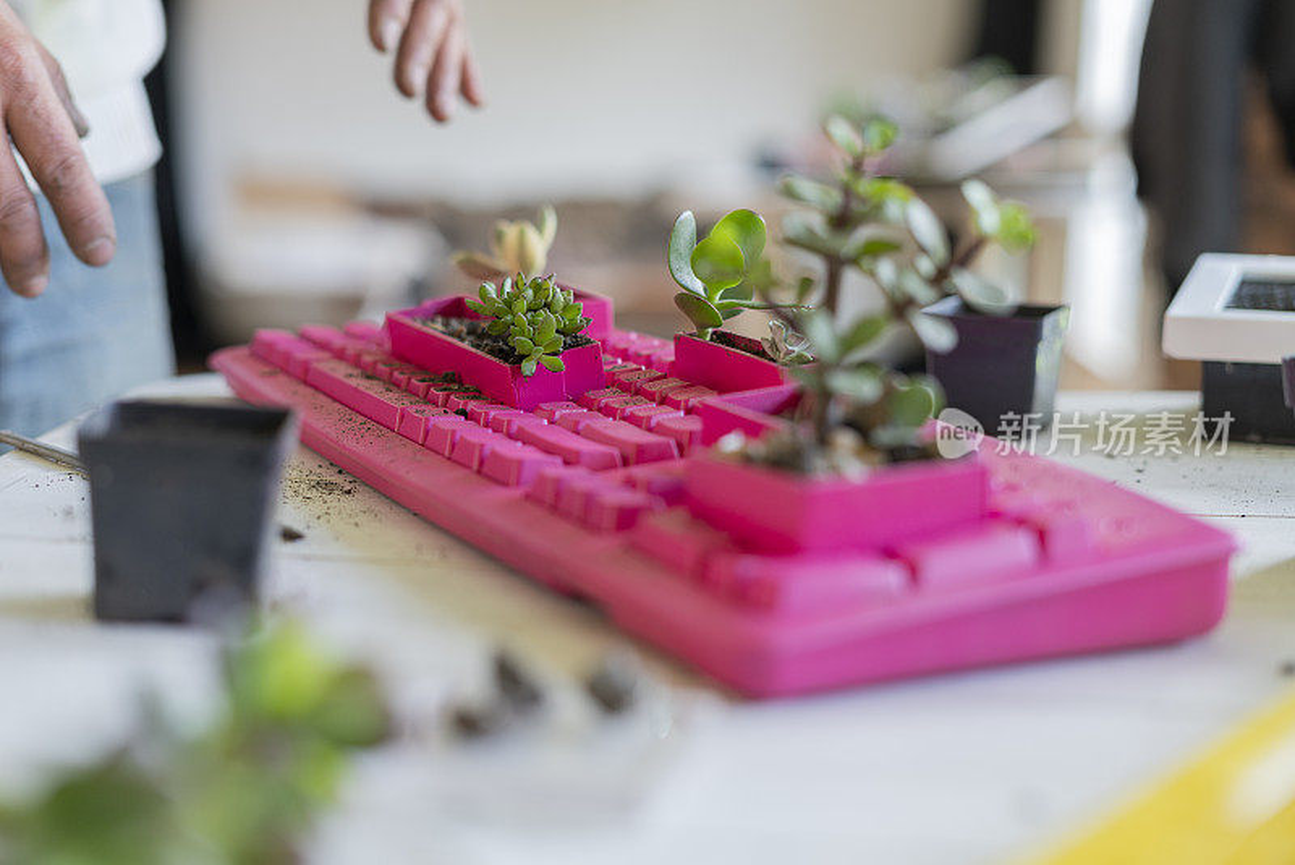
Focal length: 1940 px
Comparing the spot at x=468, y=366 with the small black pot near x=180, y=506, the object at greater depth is the spot at x=468, y=366.
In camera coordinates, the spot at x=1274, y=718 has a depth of 18.8 inches.
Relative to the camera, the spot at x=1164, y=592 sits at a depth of 19.8 inches.
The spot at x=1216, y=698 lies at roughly 19.1 inches from the camera.
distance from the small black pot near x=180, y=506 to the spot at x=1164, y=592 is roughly 10.0 inches
